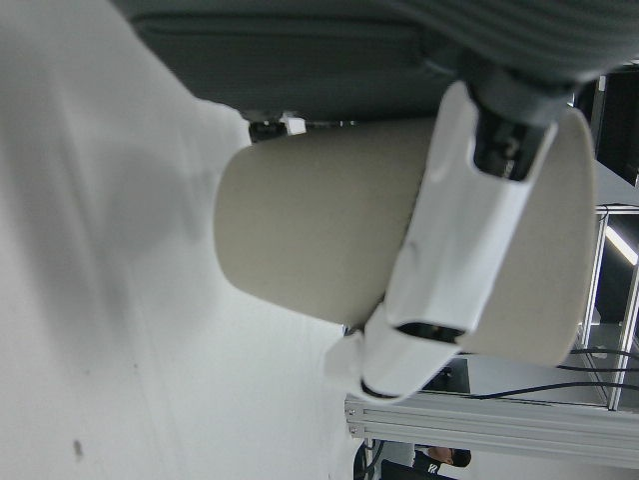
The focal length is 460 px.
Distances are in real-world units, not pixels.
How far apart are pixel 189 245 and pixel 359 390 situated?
0.470ft

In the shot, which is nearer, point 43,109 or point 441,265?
point 441,265

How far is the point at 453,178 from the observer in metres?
0.075

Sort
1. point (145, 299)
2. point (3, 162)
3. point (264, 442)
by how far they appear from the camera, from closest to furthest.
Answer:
point (3, 162), point (145, 299), point (264, 442)

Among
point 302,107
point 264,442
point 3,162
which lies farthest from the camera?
point 264,442

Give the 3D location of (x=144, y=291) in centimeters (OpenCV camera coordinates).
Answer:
(-7.4, 2.2, 19.4)

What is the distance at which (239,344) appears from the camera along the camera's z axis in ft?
0.948

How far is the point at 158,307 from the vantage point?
0.671 feet

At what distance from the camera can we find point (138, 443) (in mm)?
192

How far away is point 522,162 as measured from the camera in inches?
2.81

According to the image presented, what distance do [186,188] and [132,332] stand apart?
0.242 ft

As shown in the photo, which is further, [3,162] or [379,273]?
[3,162]

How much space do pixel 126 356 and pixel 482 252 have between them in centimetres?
15.6

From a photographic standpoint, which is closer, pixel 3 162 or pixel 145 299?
pixel 3 162

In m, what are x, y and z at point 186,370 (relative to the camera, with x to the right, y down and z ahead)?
(-0.067, 0.065, 0.228)

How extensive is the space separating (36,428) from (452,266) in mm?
139

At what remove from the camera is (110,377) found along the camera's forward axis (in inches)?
6.88

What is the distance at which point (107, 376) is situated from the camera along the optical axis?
173 millimetres

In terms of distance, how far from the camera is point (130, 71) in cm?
18.2

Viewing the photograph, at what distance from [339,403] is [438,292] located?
0.559 meters

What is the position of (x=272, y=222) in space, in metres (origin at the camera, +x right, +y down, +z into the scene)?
(-0.013, -0.004, 0.120)

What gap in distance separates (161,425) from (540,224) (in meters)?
0.185

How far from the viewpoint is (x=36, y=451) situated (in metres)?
0.142
